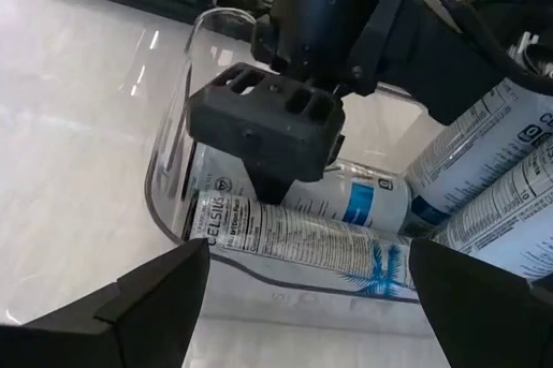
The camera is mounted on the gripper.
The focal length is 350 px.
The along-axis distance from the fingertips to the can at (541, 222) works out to 2 inches.
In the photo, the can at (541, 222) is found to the right of the gripper.
